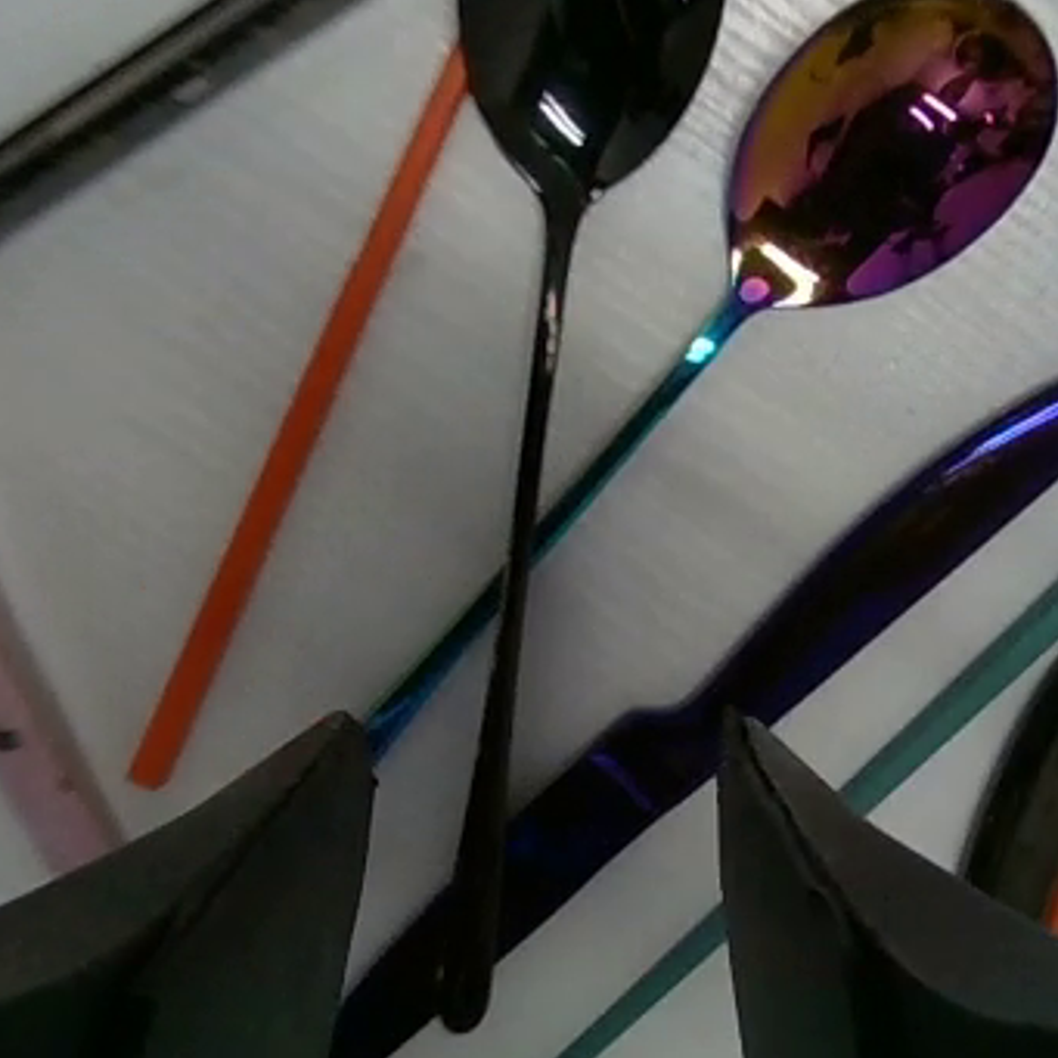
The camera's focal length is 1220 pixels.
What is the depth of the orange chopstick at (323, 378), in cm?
21.3
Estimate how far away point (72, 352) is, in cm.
20.0
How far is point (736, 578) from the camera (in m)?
0.215
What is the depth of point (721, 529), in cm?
21.2
